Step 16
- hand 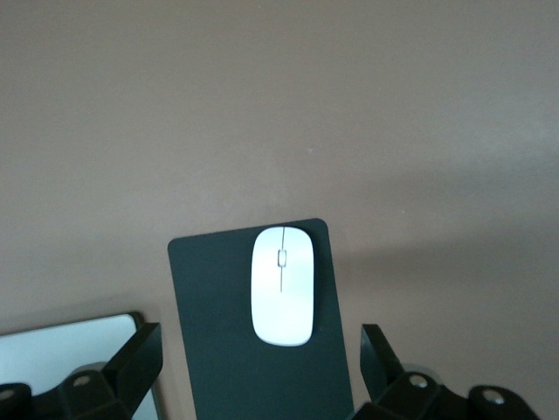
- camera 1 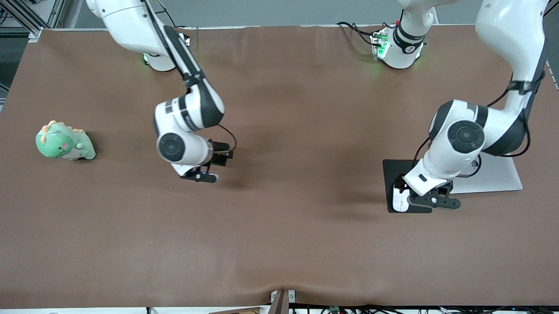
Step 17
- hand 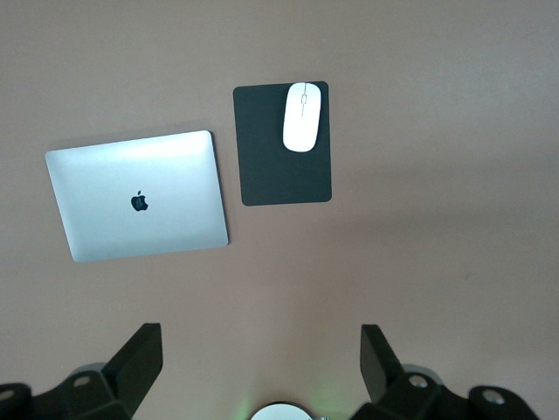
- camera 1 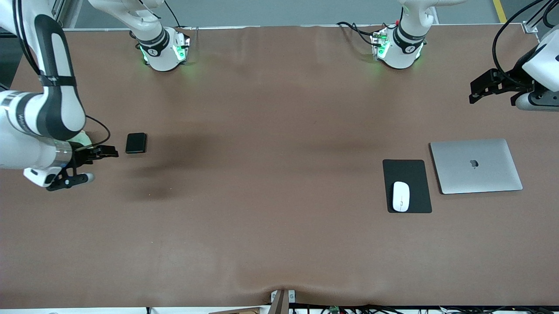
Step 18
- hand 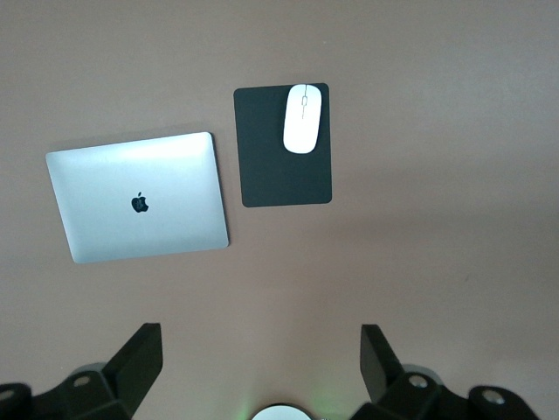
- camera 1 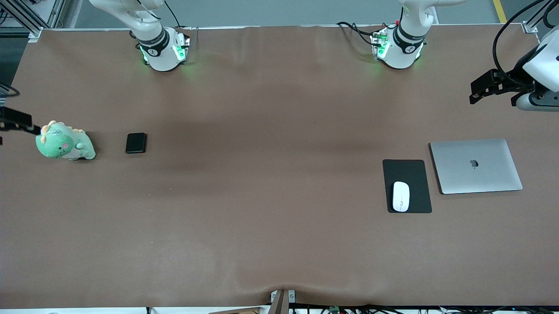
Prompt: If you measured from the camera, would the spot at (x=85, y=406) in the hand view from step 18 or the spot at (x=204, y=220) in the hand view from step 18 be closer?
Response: The spot at (x=85, y=406) in the hand view from step 18 is the nearer one.

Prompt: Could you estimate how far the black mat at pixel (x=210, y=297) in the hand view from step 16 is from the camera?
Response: The depth is 33.8 cm.

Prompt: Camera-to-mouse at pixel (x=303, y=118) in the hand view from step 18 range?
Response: About 56.5 cm.

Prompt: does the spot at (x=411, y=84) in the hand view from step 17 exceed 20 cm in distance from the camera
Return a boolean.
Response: true

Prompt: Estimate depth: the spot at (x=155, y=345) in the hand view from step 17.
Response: 14.5 cm, roughly.

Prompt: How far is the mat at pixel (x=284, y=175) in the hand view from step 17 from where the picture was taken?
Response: It's 61.0 cm away.

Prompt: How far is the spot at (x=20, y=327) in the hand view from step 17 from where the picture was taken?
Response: Looks like 68.2 cm.

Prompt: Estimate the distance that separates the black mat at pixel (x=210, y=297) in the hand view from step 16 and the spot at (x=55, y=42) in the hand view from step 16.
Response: Best guess: 30.9 cm.

